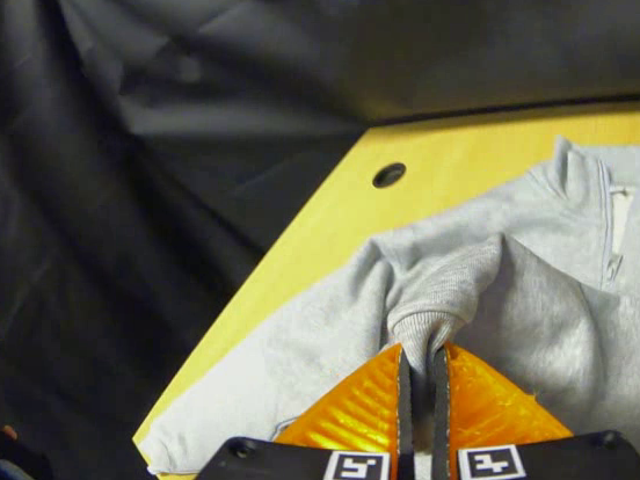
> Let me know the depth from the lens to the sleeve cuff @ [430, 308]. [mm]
137
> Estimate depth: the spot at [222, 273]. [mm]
977
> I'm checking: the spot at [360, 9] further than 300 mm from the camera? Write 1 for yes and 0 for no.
1
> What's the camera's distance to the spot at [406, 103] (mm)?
487
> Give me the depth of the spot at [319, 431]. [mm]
85
